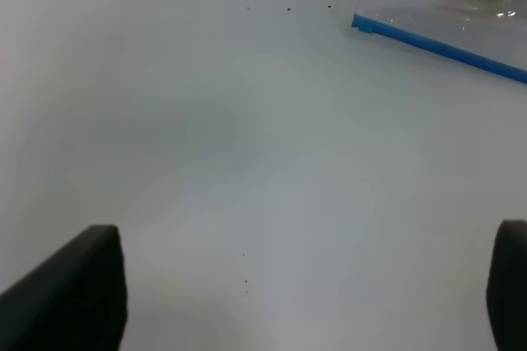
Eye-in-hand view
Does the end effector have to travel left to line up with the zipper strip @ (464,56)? No
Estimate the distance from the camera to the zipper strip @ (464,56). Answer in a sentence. The distance between the lens and the zipper strip @ (464,56) is 47.8 centimetres.
